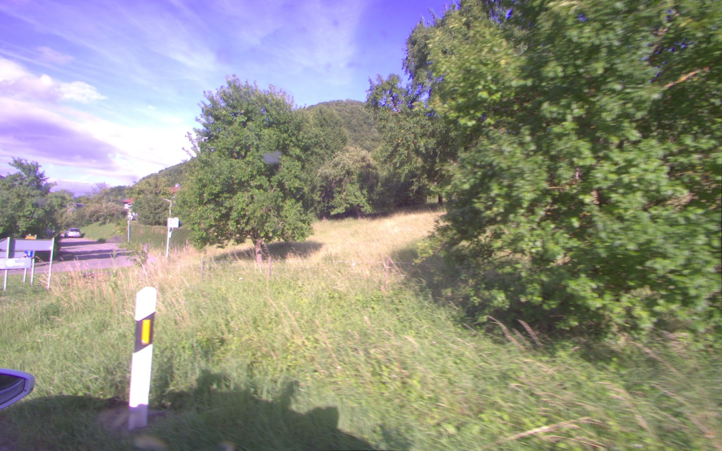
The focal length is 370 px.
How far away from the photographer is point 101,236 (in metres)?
54.7

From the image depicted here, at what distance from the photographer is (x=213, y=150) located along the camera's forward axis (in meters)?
16.3

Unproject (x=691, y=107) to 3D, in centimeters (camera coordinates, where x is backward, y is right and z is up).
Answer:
(-392, 351, 128)

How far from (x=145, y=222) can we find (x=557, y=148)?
2065 inches

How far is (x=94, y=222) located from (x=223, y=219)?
6894 cm

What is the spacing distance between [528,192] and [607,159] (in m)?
0.96

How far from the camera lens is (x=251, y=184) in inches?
642

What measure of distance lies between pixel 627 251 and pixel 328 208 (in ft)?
142

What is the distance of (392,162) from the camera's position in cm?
2650

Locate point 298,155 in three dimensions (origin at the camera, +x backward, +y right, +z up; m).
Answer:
(-15.13, -2.58, 3.05)

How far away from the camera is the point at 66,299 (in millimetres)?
6943

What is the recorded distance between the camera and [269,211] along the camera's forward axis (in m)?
13.9

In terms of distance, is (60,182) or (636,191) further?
(60,182)

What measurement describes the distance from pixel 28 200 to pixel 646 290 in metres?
32.7

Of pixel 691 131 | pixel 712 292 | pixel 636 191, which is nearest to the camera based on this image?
pixel 712 292

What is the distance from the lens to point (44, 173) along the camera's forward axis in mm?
24908

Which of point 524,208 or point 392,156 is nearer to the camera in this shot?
point 524,208

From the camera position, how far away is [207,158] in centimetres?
1396

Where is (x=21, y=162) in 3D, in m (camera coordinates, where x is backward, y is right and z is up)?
(-23.82, -21.93, 4.36)

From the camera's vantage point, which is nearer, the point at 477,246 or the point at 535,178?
the point at 535,178

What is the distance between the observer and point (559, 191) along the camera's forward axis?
505 cm

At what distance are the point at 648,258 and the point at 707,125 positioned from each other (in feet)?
7.06

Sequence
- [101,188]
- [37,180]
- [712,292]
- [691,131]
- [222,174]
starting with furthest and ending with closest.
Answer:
1. [101,188]
2. [37,180]
3. [222,174]
4. [691,131]
5. [712,292]
